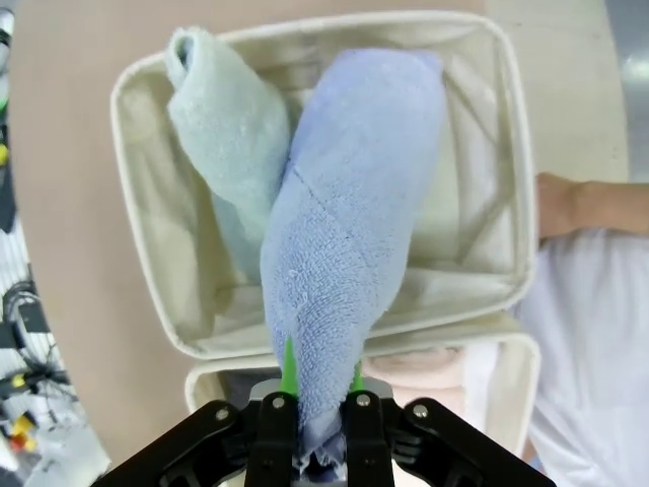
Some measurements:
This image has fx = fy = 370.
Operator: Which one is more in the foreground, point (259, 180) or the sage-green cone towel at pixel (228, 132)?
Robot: The sage-green cone towel at pixel (228, 132)
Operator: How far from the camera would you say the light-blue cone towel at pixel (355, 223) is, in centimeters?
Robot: 13.7 centimeters
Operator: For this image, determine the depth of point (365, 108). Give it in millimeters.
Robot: 167 millimeters
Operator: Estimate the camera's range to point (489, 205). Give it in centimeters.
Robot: 31.6 centimeters
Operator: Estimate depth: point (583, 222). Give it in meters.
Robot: 0.334 meters
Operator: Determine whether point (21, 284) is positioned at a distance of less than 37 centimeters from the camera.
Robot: Nope
